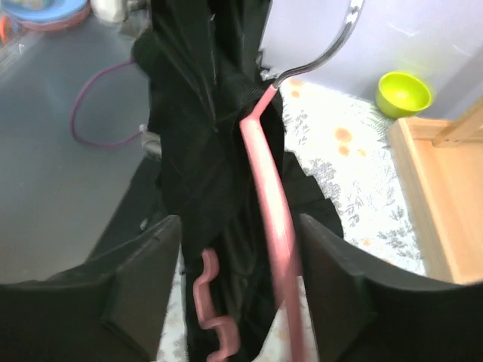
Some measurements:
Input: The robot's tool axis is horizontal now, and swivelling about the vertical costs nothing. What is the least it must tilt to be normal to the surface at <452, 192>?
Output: 89 degrees
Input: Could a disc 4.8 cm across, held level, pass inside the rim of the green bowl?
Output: yep
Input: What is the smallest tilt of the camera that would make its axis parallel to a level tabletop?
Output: 60 degrees
